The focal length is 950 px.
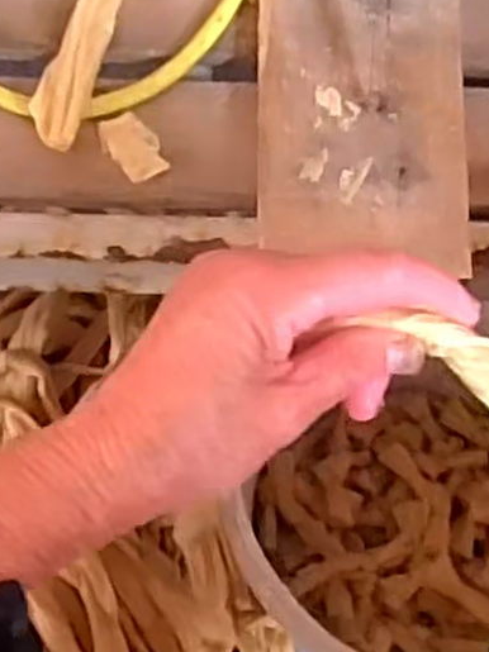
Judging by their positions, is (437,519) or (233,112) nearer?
(233,112)

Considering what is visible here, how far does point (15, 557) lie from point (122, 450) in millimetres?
41

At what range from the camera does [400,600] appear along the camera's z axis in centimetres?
61.8

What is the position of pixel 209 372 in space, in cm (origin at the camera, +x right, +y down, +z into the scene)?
(-1.0, 1.4, 26.7)

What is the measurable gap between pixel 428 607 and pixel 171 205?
0.371m

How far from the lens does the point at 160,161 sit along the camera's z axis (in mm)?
419

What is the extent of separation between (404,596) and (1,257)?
0.368 m

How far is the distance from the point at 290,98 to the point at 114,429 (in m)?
0.195

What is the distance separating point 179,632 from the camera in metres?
0.609

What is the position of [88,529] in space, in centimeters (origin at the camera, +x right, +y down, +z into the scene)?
(-4.4, 5.8, 26.2)

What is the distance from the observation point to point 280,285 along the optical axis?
0.274 metres

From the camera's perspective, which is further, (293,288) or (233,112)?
(233,112)

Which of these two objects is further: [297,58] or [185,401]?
[297,58]

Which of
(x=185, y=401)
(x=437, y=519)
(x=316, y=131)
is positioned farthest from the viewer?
(x=437, y=519)

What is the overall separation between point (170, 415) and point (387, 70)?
0.709 feet

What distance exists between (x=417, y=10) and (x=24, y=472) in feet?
0.903

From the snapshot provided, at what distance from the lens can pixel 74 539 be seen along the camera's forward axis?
0.856 feet

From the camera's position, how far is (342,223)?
0.387m

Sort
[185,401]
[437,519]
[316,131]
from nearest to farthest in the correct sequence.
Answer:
[185,401] < [316,131] < [437,519]

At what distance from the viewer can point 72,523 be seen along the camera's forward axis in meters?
0.260

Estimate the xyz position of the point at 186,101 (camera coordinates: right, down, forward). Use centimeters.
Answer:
(-2.5, -9.8, 43.0)

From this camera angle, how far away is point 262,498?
0.683 metres

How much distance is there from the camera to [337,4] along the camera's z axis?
0.424 metres
